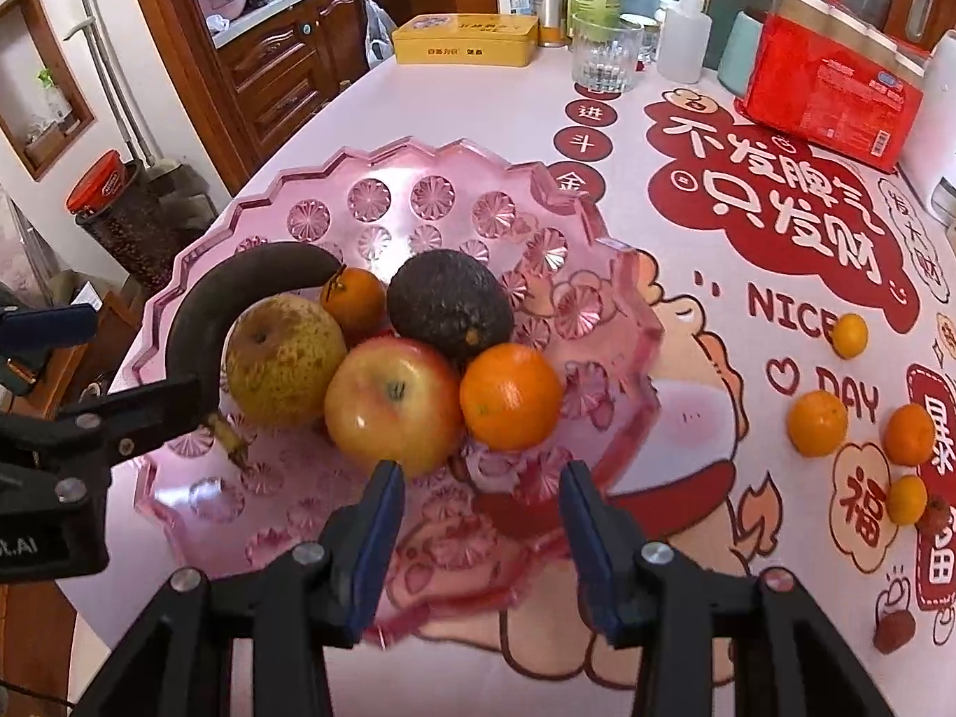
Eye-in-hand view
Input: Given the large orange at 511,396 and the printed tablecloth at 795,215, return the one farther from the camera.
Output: The printed tablecloth
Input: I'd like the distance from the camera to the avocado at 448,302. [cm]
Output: Approx. 19.4 centimetres
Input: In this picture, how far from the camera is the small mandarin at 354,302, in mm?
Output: Approx. 233 millimetres
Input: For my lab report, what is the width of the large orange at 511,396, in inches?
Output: Approx. 1.7 inches
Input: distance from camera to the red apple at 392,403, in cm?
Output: Approx. 17.7 centimetres
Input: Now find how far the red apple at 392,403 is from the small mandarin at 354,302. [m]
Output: Approx. 0.083 metres
